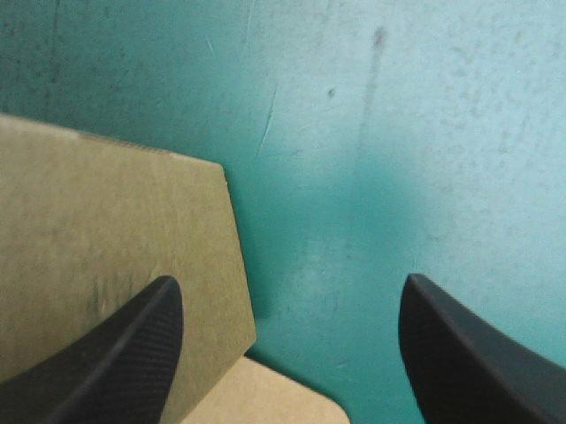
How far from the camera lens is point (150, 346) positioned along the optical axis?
98 mm

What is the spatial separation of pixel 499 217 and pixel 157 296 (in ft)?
0.629

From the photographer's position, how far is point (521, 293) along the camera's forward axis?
0.762 ft

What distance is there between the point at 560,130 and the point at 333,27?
12.6 centimetres

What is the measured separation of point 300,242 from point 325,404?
0.315 feet

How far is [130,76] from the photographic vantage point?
0.264 metres

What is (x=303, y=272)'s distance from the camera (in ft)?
0.834

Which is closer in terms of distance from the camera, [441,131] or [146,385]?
[146,385]

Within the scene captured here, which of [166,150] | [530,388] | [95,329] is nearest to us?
[530,388]

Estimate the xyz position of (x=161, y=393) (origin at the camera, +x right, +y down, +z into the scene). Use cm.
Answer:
(-2.9, 4.8, 10.6)

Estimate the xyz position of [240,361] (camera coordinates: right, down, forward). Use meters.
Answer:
(-0.025, 0.103, 0.264)

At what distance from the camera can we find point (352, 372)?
25.4cm

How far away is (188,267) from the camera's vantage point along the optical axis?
0.185 m

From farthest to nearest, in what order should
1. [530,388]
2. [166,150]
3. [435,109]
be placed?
[166,150] > [435,109] > [530,388]

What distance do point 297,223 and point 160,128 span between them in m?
0.100

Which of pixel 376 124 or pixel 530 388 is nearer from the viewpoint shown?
pixel 530 388

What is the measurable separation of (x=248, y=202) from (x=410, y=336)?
157mm

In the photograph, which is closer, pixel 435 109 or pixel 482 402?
pixel 482 402

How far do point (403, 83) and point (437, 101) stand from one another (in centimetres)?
2.0

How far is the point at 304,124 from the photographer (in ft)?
0.806

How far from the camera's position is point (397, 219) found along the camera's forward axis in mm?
241

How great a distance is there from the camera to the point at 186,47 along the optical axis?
0.836 ft

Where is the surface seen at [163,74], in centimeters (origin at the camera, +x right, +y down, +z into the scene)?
(-7.0, -6.9, 25.9)
